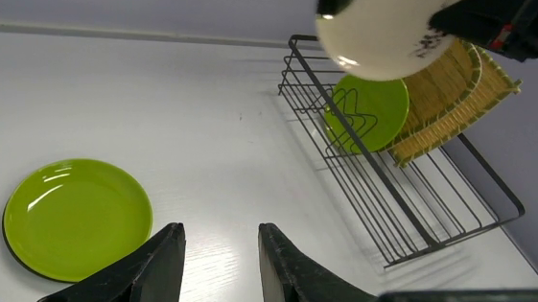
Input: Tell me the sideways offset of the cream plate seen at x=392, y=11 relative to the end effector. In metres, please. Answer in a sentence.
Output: Centering the tool tip on the cream plate seen at x=392, y=11 calls for a sideways translation of 0.174 meters to the right.
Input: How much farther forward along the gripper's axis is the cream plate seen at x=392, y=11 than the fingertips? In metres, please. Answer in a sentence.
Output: The axial distance from the jaws to the cream plate seen at x=392, y=11 is 0.311 meters.
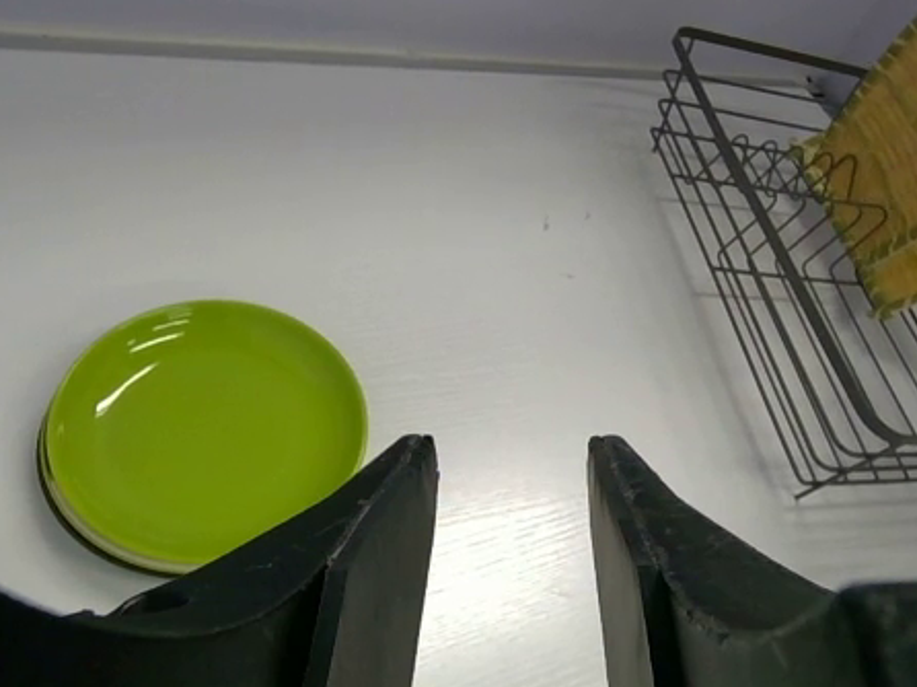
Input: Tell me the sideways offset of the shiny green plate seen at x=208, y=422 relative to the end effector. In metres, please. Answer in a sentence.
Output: Centering the tool tip on the shiny green plate calls for a sideways translation of 0.167 meters to the left.
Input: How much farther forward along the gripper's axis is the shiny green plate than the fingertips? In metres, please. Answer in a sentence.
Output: The axial distance from the jaws to the shiny green plate is 0.158 meters.
